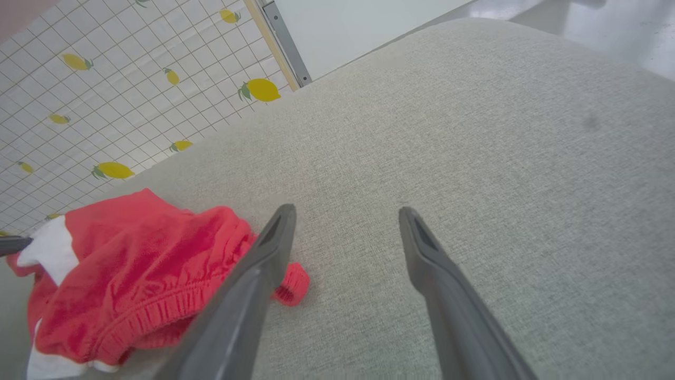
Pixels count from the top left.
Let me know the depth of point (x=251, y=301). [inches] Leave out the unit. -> 2.7
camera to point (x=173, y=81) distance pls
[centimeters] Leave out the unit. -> 74.5
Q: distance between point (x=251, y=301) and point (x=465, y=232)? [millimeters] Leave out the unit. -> 132
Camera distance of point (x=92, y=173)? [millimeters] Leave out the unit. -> 857
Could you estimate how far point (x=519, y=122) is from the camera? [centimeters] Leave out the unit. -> 19.2
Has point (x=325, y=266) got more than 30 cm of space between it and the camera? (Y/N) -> N
